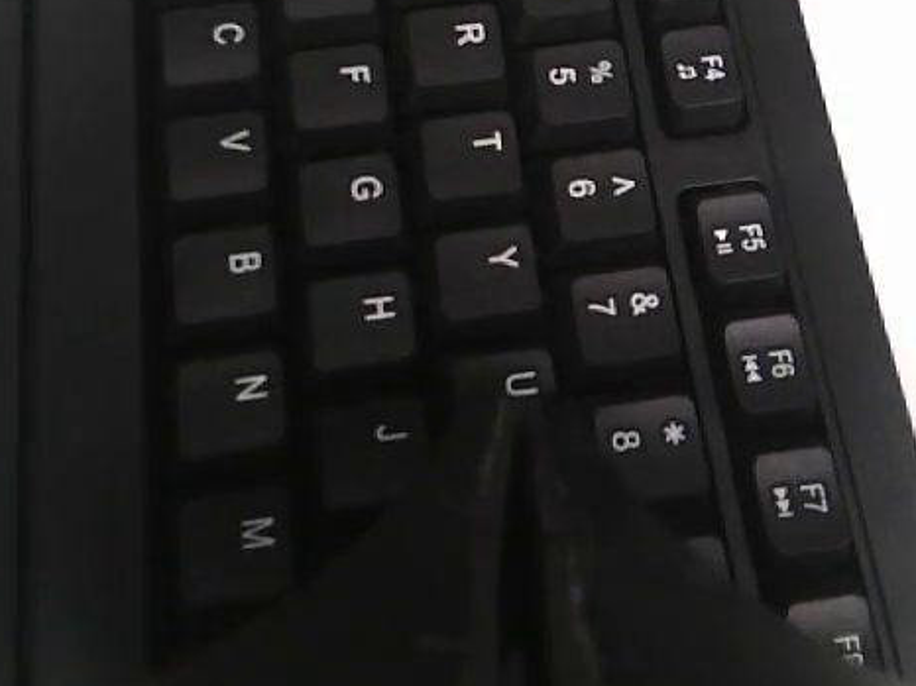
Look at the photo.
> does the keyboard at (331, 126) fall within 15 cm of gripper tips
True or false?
true
